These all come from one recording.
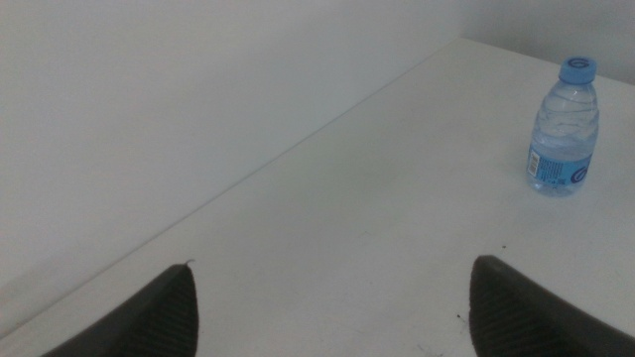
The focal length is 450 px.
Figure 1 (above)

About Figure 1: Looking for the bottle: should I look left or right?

Right.

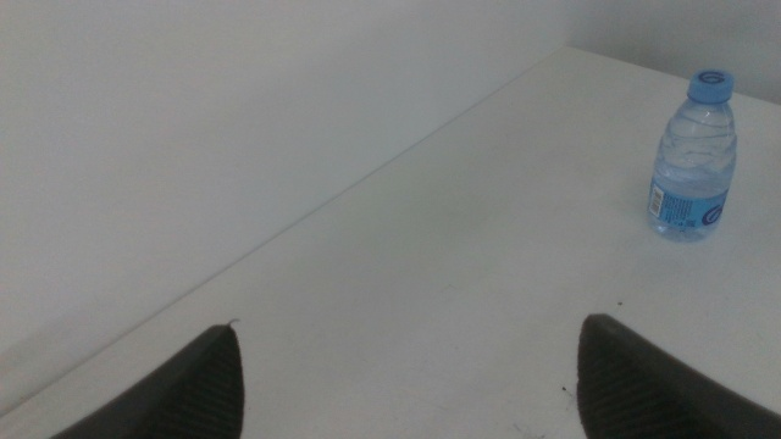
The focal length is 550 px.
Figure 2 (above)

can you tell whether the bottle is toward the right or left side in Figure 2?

Right.

